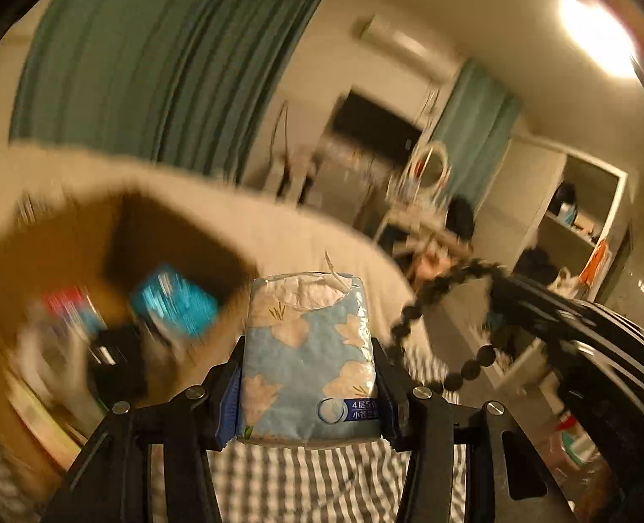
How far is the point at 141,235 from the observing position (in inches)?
11.23

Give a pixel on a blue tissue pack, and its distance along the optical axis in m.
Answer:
(308, 360), 0.094 m

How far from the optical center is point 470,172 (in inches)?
87.23

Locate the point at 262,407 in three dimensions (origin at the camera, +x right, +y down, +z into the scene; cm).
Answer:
(-2.1, 5.3, 8.2)

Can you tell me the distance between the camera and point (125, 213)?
10.46 inches

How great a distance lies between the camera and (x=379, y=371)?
94 mm

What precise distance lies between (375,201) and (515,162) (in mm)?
1591

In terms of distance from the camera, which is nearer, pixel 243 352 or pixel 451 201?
pixel 243 352

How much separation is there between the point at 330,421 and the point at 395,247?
1851 mm

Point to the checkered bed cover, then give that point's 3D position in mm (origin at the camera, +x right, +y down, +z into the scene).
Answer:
(310, 491), at (-9, 250, 202)

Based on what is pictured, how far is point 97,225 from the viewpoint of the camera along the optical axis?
0.226 meters

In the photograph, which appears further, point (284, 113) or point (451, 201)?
point (451, 201)

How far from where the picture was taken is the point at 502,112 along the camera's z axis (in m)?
1.904

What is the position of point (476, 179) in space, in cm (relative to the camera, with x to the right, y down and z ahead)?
(159.4, -86.2, 225.3)

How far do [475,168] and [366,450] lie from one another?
2723mm

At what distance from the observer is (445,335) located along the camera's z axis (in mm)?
1987

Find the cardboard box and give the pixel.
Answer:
(65,250)

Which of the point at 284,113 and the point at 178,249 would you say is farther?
the point at 284,113

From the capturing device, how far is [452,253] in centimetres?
175.5

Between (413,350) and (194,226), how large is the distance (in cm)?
40.1
